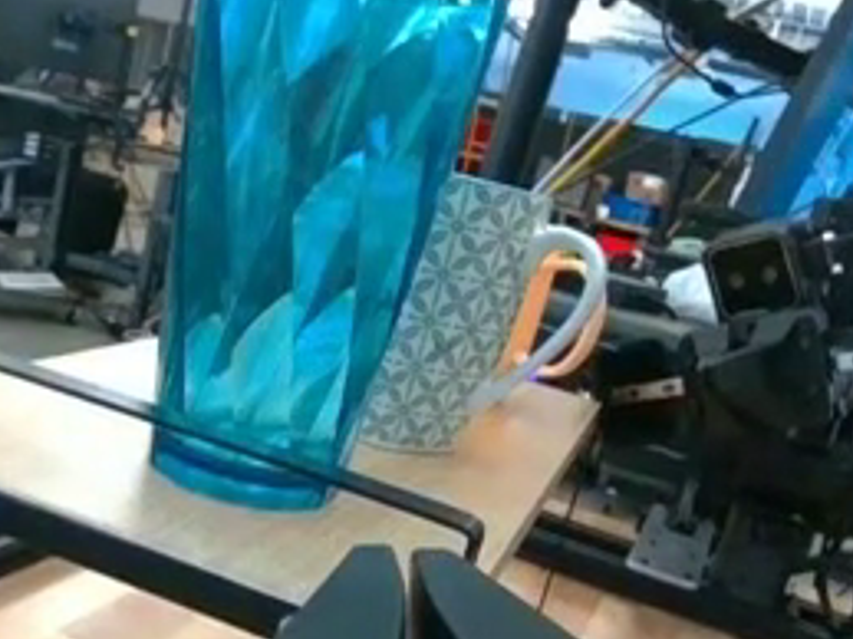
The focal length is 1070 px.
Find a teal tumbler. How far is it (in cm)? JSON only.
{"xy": [347, 21], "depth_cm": 26.1}
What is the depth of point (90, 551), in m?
0.277
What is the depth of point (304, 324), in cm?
29.3
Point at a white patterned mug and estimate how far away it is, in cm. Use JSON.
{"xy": [492, 235], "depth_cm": 38.2}
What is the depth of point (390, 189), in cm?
28.6
